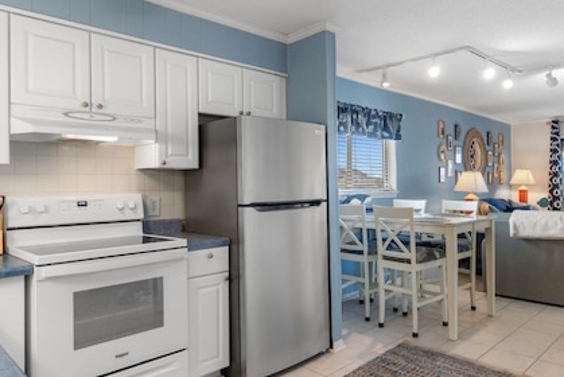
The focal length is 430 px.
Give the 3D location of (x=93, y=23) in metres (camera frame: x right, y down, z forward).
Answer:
(-1.02, -0.90, 2.40)

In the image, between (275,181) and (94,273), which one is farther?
(275,181)

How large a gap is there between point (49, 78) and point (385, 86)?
10.3 ft

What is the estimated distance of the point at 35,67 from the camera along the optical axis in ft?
7.25

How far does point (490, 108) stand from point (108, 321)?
248 inches

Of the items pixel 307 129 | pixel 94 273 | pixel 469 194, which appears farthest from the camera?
pixel 469 194

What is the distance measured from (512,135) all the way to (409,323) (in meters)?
5.85

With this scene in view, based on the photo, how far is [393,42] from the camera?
11.5ft

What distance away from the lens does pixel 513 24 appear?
3.12m

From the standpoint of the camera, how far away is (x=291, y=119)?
334cm

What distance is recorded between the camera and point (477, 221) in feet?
11.5

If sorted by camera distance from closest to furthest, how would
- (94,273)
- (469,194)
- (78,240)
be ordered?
1. (94,273)
2. (78,240)
3. (469,194)

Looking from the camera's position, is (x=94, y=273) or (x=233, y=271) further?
(x=233, y=271)

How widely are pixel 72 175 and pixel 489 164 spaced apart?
6.67 meters

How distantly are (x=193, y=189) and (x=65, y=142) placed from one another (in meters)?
0.81

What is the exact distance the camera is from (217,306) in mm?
2614

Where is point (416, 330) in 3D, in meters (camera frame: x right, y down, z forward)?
(1.04, 1.09, 3.33)

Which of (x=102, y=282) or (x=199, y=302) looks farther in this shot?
(x=199, y=302)

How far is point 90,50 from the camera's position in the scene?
93.8 inches

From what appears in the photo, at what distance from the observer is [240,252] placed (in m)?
2.60

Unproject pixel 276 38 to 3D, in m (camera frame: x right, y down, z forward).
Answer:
(-0.04, -1.14, 3.27)

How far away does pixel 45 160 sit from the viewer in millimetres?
2456

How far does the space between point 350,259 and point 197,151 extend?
1.77 m
